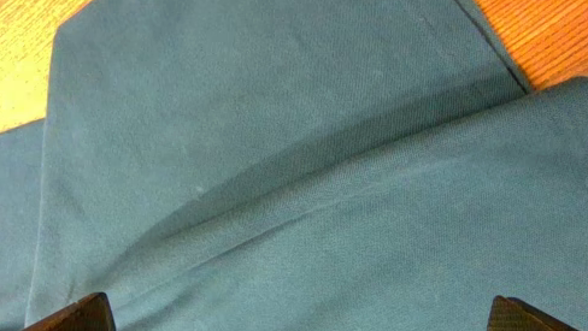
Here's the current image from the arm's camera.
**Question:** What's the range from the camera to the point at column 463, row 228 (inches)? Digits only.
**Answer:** 8.3

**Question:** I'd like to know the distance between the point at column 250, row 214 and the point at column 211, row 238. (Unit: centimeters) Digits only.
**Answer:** 3.2

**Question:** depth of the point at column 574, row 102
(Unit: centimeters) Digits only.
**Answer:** 19.3

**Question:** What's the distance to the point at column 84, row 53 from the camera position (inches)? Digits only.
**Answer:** 11.1

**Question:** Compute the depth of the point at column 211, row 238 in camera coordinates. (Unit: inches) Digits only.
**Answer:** 10.0

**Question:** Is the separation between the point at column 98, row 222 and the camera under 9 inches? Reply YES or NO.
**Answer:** NO.

